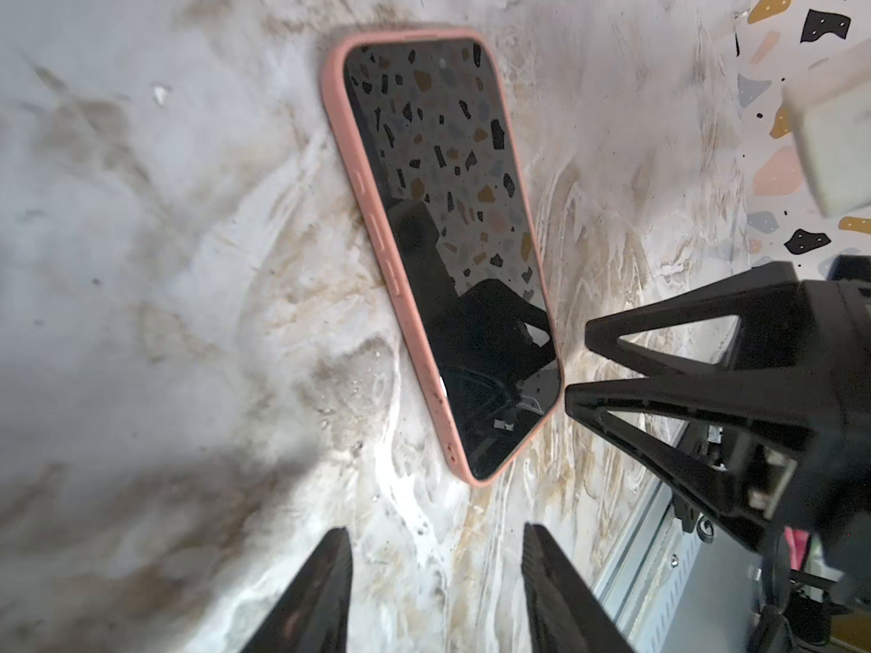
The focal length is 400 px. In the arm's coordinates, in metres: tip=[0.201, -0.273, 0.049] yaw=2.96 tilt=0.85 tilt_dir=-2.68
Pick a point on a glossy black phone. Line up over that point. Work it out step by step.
Glossy black phone: at (449, 213)
Spot straight below the gripper: (344, 501)
Offset right in the image ≈ 0.036 m
Offset up in the image ≈ 0.089 m
Image right, in the arm's axes = (cos(yaw), sin(yaw)) = (cos(2.96), sin(2.96)) = (-0.984, 0.181)
Image up, in the arm's axes = (-sin(yaw), cos(yaw)) = (-0.181, -0.984)
Move = offset right × image right + offset up × image up = 0.036 × (-0.984, 0.181) + 0.089 × (-0.181, -0.984) = (-0.052, -0.081) m
New position = tip + move = (0.201, -0.273) + (-0.052, -0.081) = (0.149, -0.354) m
Length of the move = √((-0.052)² + (-0.081)²) = 0.096 m
Lined up before the move (within 0.02 m)? 0.096 ≥ 0.02, so no
